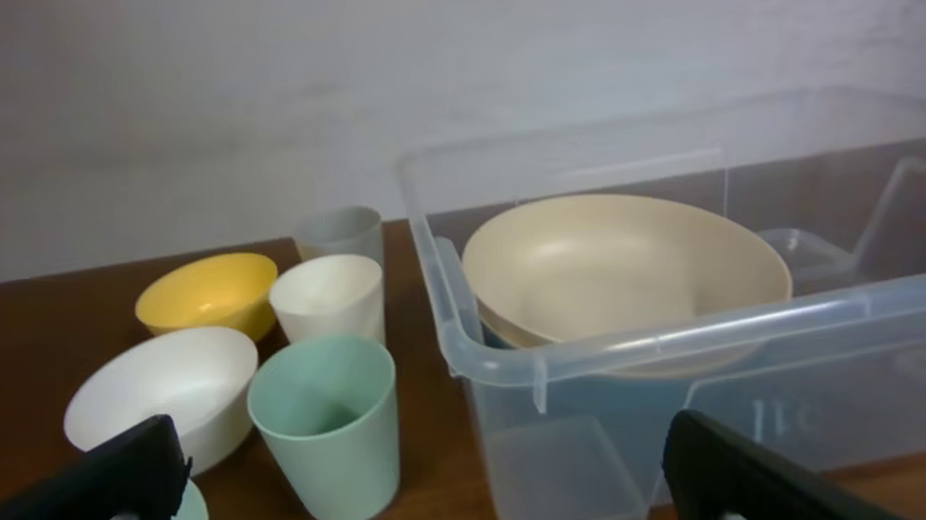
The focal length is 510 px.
How far apart are the jaw tips and the green cup? About 21.3 cm
